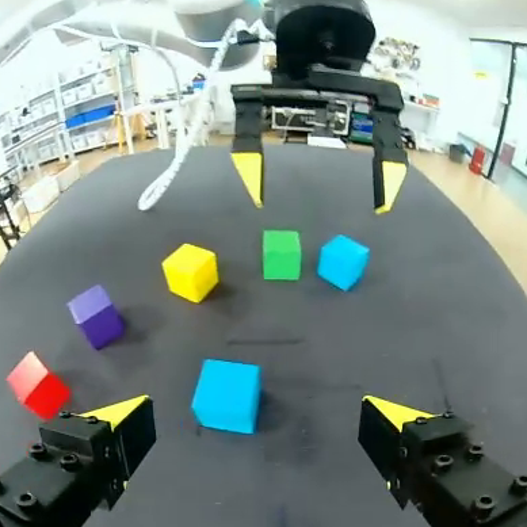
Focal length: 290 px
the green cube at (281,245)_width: 3 centimeters
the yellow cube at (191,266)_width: 4 centimeters
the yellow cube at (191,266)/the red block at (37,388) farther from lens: the yellow cube
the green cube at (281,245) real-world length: 4 centimeters
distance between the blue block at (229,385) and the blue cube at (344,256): 14 centimeters
